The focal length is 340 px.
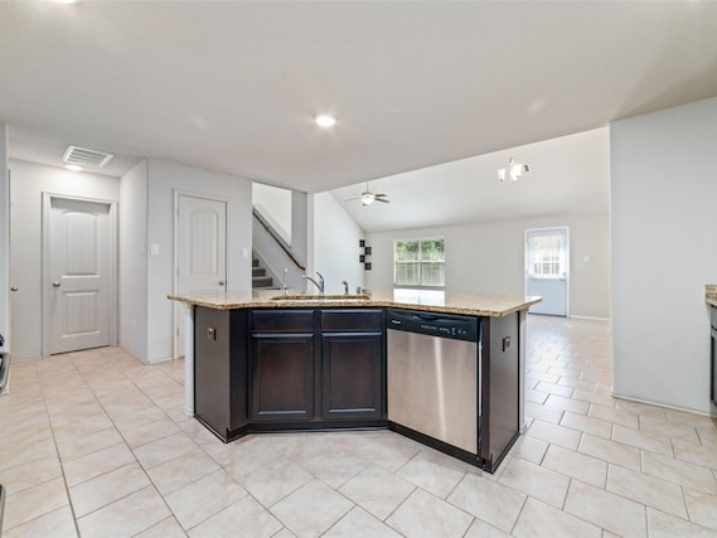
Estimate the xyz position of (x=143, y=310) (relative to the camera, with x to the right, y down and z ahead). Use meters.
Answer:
(-2.47, 0.48, 3.84)

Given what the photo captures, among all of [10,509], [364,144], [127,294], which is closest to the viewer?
[10,509]

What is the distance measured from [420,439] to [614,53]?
2.53 m

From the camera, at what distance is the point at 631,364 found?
2.82 metres

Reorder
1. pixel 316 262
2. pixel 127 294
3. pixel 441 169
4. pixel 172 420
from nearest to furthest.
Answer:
1. pixel 172 420
2. pixel 127 294
3. pixel 441 169
4. pixel 316 262

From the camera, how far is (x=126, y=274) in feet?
13.9

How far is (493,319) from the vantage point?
187cm

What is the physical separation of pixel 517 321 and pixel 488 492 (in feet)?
3.26

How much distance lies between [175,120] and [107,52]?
891 mm

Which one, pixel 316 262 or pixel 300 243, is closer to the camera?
pixel 300 243

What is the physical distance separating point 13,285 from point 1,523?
349 cm

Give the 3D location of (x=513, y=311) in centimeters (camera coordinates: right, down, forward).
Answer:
(89, 25, 199)

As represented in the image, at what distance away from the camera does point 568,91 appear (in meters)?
2.35

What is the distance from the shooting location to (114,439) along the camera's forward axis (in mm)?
2163

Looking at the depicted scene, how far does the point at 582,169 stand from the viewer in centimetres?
583

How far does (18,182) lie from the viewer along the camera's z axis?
3783mm

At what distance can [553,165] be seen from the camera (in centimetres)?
591

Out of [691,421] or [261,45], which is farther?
[691,421]

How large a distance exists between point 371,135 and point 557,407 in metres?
2.76

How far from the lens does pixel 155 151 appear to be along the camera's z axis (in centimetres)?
354

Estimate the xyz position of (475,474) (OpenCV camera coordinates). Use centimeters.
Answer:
(63, 110, 184)

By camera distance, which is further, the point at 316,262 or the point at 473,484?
the point at 316,262

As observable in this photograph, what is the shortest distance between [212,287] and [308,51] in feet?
10.6
